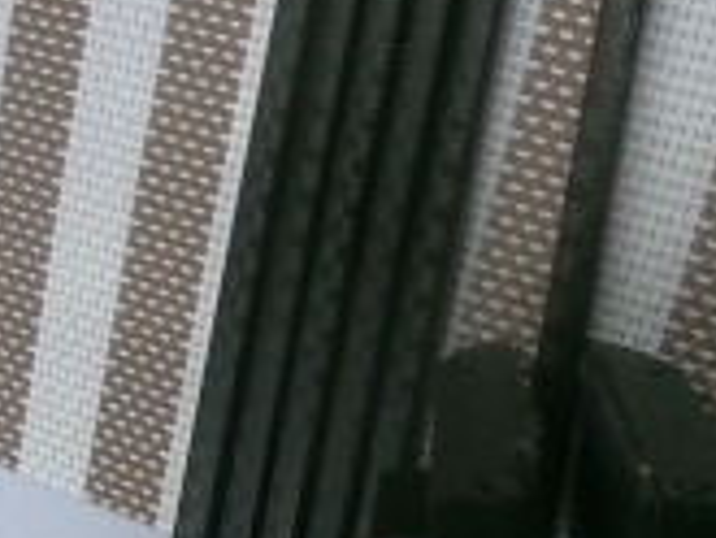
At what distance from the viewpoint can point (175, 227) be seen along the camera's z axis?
124 millimetres

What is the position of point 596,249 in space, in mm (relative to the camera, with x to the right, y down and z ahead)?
(27, -2, 104)

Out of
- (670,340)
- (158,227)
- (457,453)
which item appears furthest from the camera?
(158,227)

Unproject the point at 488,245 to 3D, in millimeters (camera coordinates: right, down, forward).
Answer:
(15, -3, 109)

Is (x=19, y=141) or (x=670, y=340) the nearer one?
(x=670, y=340)

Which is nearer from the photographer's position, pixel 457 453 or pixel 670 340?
pixel 457 453

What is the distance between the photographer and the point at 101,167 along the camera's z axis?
127 millimetres

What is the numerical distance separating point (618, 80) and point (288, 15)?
0.038 metres

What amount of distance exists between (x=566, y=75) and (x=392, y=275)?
0.030 metres

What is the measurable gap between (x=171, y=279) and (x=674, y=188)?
6.4cm

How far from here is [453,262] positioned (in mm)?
109

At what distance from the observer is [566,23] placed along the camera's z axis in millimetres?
105

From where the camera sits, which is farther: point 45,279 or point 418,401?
point 45,279

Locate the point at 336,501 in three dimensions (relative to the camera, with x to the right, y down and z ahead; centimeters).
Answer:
(-0.2, 2.8, 11.3)

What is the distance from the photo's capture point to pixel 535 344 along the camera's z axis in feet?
0.330

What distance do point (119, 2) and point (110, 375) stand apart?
0.048m

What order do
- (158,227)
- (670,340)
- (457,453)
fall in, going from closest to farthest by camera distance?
(457,453) < (670,340) < (158,227)

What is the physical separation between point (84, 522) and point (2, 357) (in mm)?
25

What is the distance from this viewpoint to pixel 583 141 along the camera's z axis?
4.06 inches

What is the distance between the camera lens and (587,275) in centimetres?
10.4

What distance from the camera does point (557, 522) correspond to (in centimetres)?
9.3

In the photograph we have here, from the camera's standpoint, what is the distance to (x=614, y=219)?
0.340 ft
